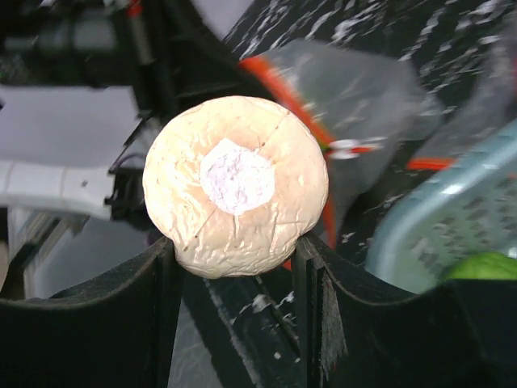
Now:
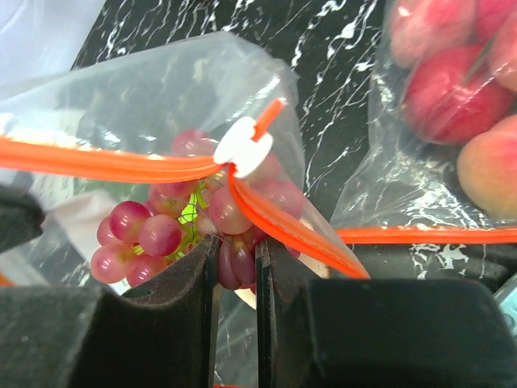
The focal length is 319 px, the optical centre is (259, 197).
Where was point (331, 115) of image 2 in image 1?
[446, 78]
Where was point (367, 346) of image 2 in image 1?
on the gripper
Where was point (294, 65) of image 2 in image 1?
[425, 33]
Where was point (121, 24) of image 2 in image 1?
out of view
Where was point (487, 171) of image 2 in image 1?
out of view
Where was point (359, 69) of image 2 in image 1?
[486, 41]
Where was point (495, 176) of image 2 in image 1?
out of view
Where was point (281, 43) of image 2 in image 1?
[419, 13]
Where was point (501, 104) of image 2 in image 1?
out of view
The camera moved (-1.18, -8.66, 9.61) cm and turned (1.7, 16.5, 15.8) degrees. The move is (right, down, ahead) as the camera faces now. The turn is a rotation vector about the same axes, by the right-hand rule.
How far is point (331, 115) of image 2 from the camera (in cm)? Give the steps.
Match in image 1: (446, 78)
Lens distortion: small
Corrected for the turn = (446, 78) rotated by (-1.7, -16.5, -15.8) degrees = (305, 70)
Parallax in y = 70 - 115 = -45 px
Pixels from centre = 70 - 197 = -127 px
Depth = (focal length * move down - pixels from centre * move ahead) / parallax = (319 * (-8.66) - (-127) * 9.61) / (-45) = (-2762.54 - (-1220.47)) / (-45) = -1542.07 / (-45) = 34.3 cm
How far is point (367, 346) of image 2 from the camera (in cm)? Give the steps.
Match in image 1: it moves with the camera, so can't triangulate
Depth by eye: about 3.0 cm
